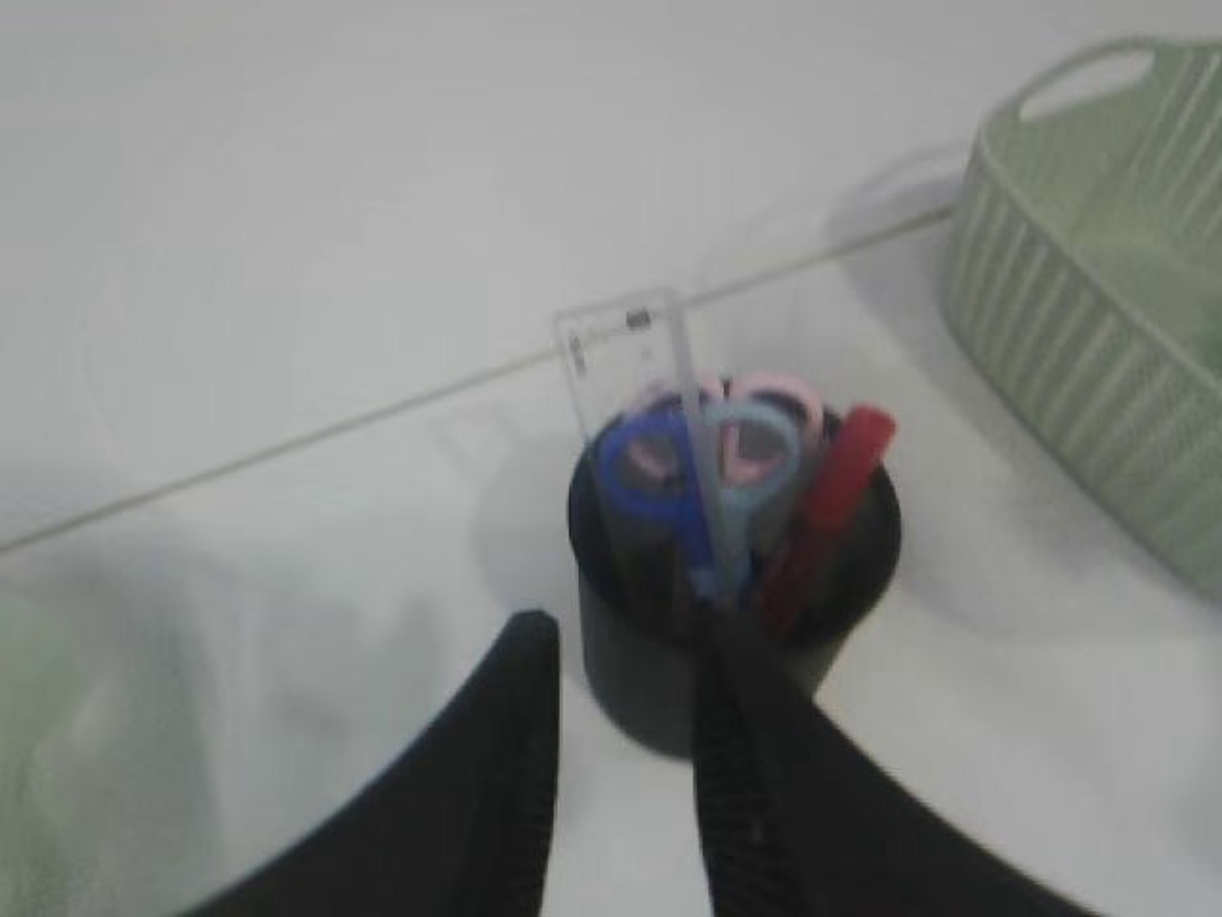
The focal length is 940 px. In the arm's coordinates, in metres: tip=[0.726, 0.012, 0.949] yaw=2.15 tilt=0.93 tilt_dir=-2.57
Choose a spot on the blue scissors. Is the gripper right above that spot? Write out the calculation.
Blue scissors: at (676, 511)
Spot straight below the gripper: (616, 876)
Error right in the picture ≈ 0.014 m
Error up in the picture ≈ 0.073 m
Picture right, in the arm's axes = (cos(yaw), sin(yaw)) = (cos(2.15), sin(2.15)) = (-0.547, 0.837)
Picture up, in the arm's axes = (-sin(yaw), cos(yaw)) = (-0.837, -0.547)
Move = error right · picture right + error up · picture up = 0.014 · (-0.547, 0.837) + 0.073 · (-0.837, -0.547) = (-0.069, -0.028) m
Target = tip + move = (0.726, 0.012) + (-0.069, -0.028) = (0.657, -0.016) m
Distance to move = √((-0.069)² + (-0.028)²) = 0.074 m
Lined up (within 0.02 m)? 0.074 ≥ 0.02, so no
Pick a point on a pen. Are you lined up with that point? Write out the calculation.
Pen: at (795, 577)
Spot straight below the gripper: (616, 876)
Error right in the picture ≈ 0.044 m
Error up in the picture ≈ 0.058 m
Picture right, in the arm's axes = (cos(yaw), sin(yaw)) = (cos(2.15), sin(2.15)) = (-0.547, 0.837)
Picture up, in the arm's axes = (-sin(yaw), cos(yaw)) = (-0.837, -0.547)
Move = error right · picture right + error up · picture up = 0.044 · (-0.547, 0.837) + 0.058 · (-0.837, -0.547) = (-0.073, 0.005) m
Target = tip + move = (0.726, 0.012) + (-0.073, 0.005) = (0.653, 0.017) m
Distance to move = √((-0.073)² + 0.005²) = 0.073 m
Lined up (within 0.02 m)? 0.073 ≥ 0.02, so no
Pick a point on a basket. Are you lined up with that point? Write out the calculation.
Basket: at (1083, 266)
Spot straight below the gripper: (616, 876)
Error right in the picture ≈ 0.144 m
Error up in the picture ≈ 0.166 m
Picture right, in the arm's axes = (cos(yaw), sin(yaw)) = (cos(2.15), sin(2.15)) = (-0.547, 0.837)
Picture up, in the arm's axes = (-sin(yaw), cos(yaw)) = (-0.837, -0.547)
Move = error right · picture right + error up · picture up = 0.144 · (-0.547, 0.837) + 0.166 · (-0.837, -0.547) = (-0.218, 0.030) m
Target = tip + move = (0.726, 0.012) + (-0.218, 0.030) = (0.508, 0.042) m
Distance to move = √((-0.218)² + 0.030²) = 0.220 m
Lined up (within 0.02 m)? 0.220 ≥ 0.02, so no
